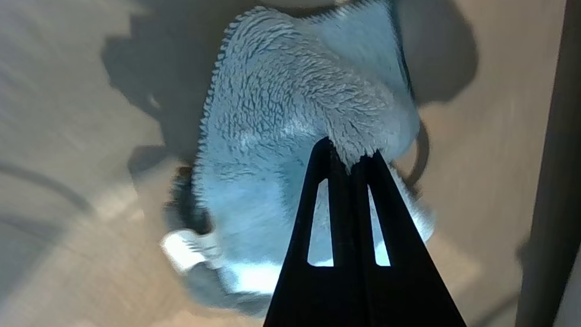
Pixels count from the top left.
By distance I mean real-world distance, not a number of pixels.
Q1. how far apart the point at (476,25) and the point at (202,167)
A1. 6.2 in

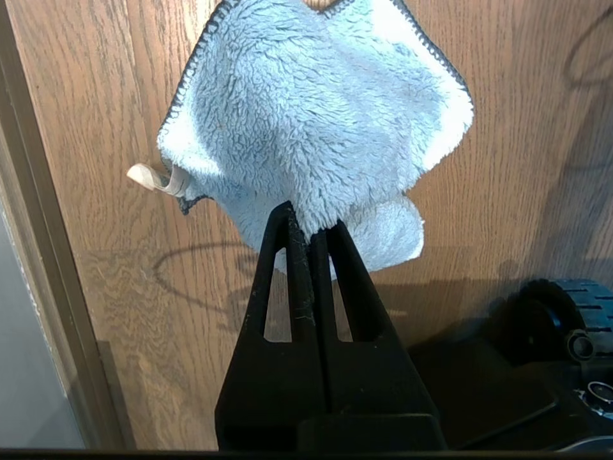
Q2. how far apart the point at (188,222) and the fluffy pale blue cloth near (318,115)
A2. 15.5 in

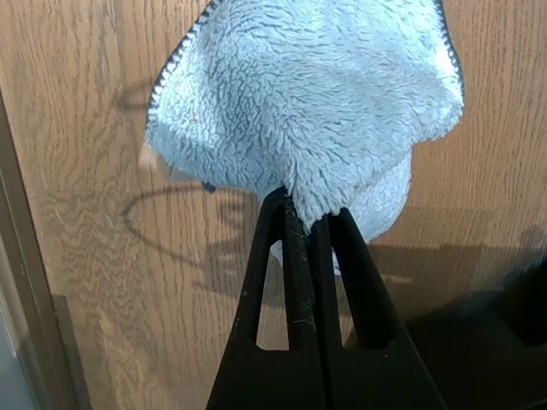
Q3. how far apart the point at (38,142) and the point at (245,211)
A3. 8.7 in

